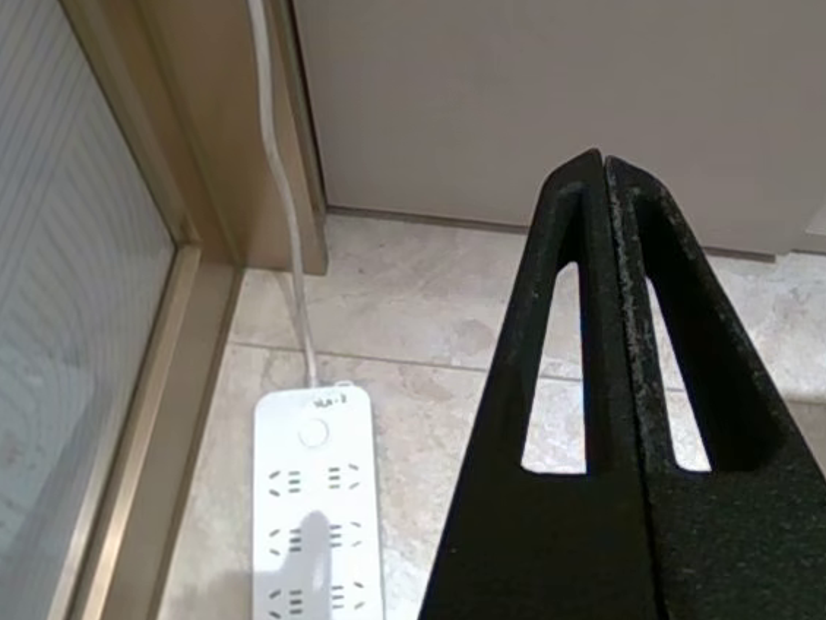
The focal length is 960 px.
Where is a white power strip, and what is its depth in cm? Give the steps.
Position in the image: (316, 445)
Opposite edges: (252, 549), (380, 549)
Size in the image = 380 − 252 = 128 px
Actual size ≈ 9.3 cm
Distance = focal length × actual size / size in the image = 960 × 9.3 / 128 = 69.8 cm
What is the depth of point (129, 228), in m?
0.595
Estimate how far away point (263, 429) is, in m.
0.728
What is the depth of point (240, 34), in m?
0.561
